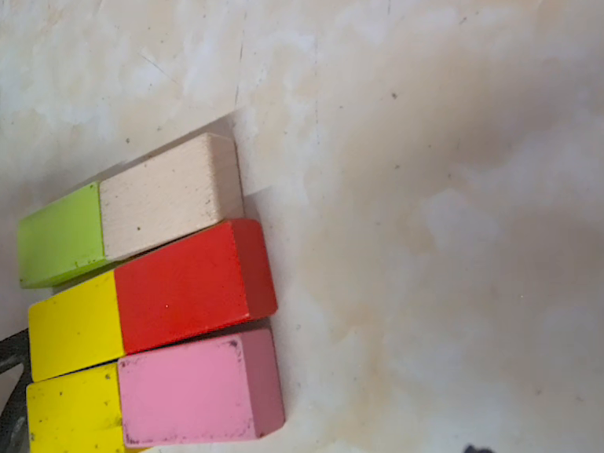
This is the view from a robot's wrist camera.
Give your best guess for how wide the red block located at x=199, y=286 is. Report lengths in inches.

1.2 in

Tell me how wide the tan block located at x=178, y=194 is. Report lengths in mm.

31 mm

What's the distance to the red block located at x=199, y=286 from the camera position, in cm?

17.5 cm

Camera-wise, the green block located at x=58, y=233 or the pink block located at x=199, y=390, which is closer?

the pink block

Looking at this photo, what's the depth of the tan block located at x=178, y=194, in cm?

18.7 cm

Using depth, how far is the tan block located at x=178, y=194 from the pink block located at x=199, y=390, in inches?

2.4 in

